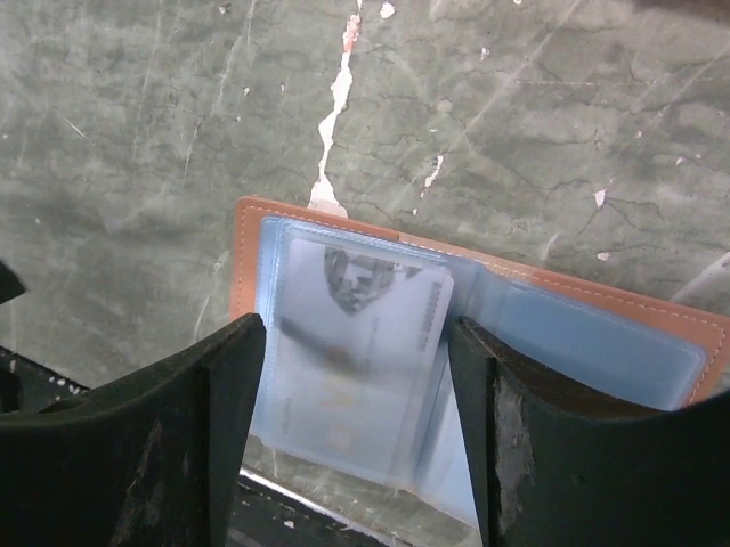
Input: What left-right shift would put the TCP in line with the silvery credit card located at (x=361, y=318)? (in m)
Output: left by 0.001
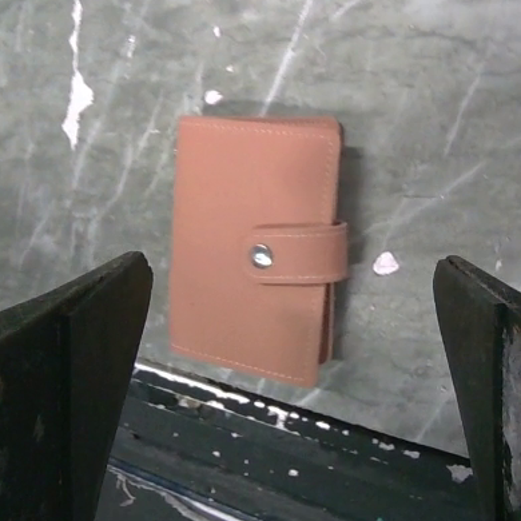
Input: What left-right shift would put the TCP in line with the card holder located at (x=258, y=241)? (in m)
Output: left by 0.018
